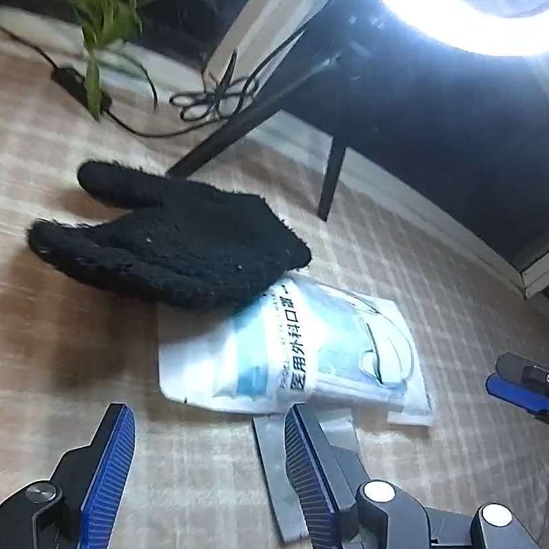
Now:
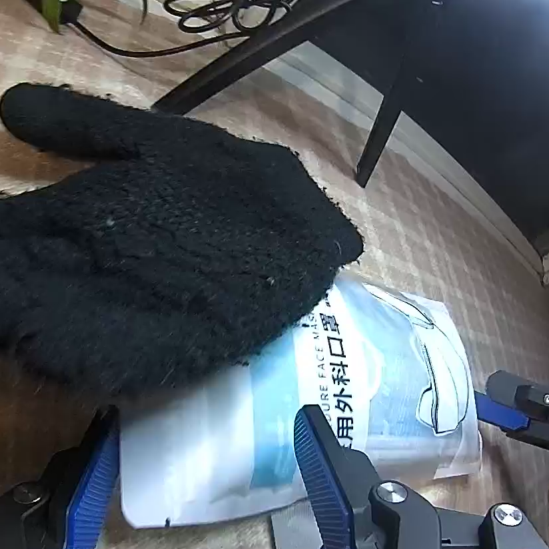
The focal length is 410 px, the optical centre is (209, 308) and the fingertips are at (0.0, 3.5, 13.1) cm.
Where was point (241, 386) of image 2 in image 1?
[228, 330]
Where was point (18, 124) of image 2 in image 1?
[91, 185]
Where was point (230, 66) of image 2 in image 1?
[216, 141]
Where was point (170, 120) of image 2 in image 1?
[179, 182]
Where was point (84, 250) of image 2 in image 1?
[136, 253]
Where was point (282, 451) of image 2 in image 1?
[256, 370]
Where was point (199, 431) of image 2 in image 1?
[204, 353]
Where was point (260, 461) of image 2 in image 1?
[241, 375]
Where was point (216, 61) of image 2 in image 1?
[207, 139]
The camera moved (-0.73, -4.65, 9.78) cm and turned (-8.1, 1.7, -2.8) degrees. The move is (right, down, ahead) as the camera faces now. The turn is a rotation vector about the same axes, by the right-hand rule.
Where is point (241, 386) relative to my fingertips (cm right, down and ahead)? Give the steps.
Match in image 1: (228, 330)
Lens distortion: small
Corrected for the turn = (228, 330) rotated by (8.1, -1.7, 2.8) degrees = (216, 273)
Parallax in y = 273 - 386 = -113 px
Pixels from centre = 273 - 308 = -35 px
Depth = (focal length * move down - pixels from centre * move ahead) / parallax = (410 * (-4.65) - (-35) * 9.78) / (-113) = (-1906.5 - (-342.3)) / (-113) = -1564.2 / (-113) = 13.8 cm
Right of the camera = (x - centre x) * depth / focal length = (241 - 209) * 13.8 / 410 = 1.1 cm
Down from the camera = (y - centre y) * depth / focal length = (386 - 308) * 13.8 / 410 = 2.6 cm
From the fingertips = (right, down, depth) - fingertips = (1.1, 2.6, 13.8) - (0.0, 3.5, 13.1) = (1.1, -0.9, 0.7) cm
Between the fingers? maybe
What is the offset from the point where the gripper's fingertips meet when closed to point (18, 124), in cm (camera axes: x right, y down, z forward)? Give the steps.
Match in image 1: (91, 185)
Lens distortion: too large to triangulate
Depth by eye ~ 12.2 cm
Right of the camera ~ -6.7 cm
Down from the camera ~ -6.5 cm
From the fingertips = (right, down, depth) - fingertips = (-6.7, -6.5, 12.2) - (0.0, 3.5, 13.1) = (-6.7, -10.0, -0.9) cm
Between the fingers? no
